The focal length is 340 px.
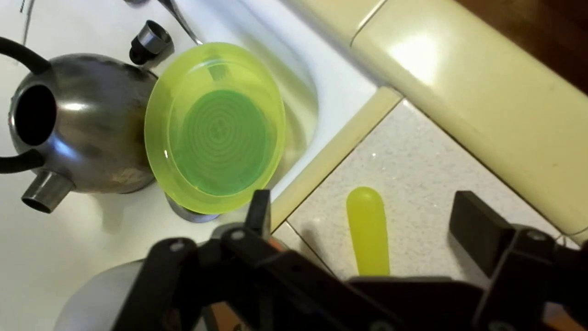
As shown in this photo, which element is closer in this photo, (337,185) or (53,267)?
(337,185)

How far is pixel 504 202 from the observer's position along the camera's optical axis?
178 millimetres

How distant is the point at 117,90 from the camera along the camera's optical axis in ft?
1.40

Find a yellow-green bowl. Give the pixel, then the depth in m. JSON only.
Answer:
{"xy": [271, 147], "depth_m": 0.361}

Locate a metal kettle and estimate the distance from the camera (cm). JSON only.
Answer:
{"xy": [110, 124], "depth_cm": 41.2}

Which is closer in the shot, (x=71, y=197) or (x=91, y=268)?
(x=91, y=268)

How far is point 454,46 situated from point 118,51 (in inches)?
19.89

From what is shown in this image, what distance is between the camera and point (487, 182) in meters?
0.18

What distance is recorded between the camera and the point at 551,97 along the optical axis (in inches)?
6.52

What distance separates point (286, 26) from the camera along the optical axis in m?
0.25

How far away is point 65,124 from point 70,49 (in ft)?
0.81

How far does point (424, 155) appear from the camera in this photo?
0.19 meters

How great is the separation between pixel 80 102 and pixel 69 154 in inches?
2.44

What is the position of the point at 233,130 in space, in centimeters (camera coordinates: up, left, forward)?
(3.9, 6.8, 38.4)

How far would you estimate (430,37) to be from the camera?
18.8 cm

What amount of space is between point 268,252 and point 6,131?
58.9 centimetres

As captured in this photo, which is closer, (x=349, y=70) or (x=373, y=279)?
(x=373, y=279)

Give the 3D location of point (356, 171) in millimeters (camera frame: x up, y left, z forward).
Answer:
(-4, -39, 208)

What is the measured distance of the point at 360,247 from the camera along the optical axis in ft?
0.66
